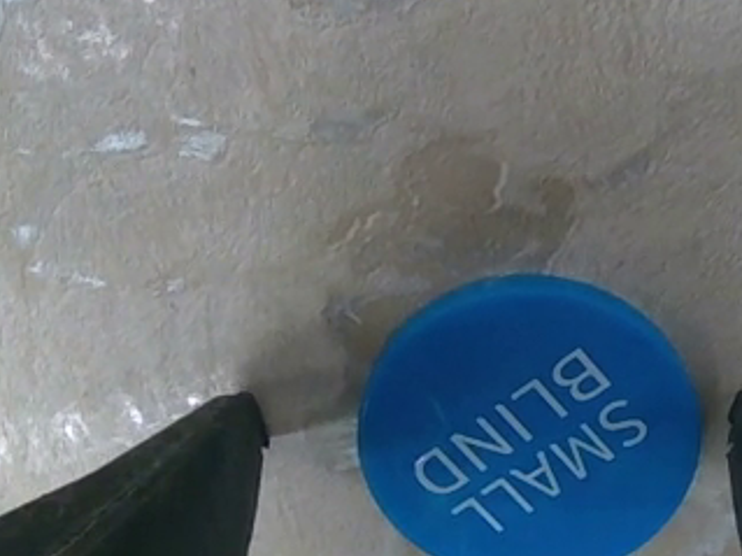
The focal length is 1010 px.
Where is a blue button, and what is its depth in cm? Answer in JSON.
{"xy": [533, 403], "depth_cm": 14.4}
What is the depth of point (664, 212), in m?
0.138
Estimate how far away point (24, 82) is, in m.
0.133
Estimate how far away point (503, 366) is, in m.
0.142
